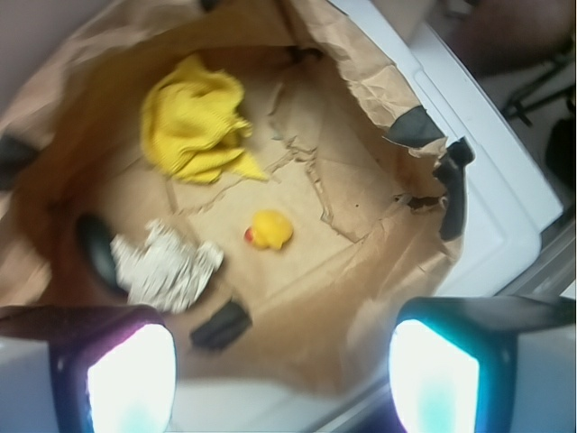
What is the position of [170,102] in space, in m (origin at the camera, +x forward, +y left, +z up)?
(0.218, 0.077, 0.088)

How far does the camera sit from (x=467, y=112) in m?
0.24

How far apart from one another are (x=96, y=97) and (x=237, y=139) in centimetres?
10.2

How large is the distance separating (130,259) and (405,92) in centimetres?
18.4

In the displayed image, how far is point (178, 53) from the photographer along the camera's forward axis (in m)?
0.21

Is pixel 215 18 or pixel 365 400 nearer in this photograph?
pixel 215 18

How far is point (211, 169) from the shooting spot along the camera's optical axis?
0.24m

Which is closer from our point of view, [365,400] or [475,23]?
[365,400]

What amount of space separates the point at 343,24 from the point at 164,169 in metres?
0.16

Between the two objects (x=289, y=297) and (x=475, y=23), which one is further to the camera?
(x=475, y=23)

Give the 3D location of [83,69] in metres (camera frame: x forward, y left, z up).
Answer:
(0.164, 0.112, 0.089)

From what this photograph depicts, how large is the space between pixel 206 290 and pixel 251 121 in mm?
140

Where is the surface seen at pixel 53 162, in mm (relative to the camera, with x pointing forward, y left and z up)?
(196, 153, 40)

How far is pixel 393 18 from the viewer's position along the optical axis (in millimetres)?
244

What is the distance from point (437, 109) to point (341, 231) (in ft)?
0.44

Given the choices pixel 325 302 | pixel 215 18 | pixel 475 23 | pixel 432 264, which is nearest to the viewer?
pixel 432 264

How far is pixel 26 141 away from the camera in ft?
0.48

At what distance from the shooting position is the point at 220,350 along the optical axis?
20.6 centimetres

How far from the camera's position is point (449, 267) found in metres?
0.12

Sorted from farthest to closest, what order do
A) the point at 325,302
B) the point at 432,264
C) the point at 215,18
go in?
the point at 325,302, the point at 215,18, the point at 432,264

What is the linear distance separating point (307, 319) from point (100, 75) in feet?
0.69

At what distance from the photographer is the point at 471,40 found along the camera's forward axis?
15.70 inches

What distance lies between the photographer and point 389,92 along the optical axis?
5.45 inches
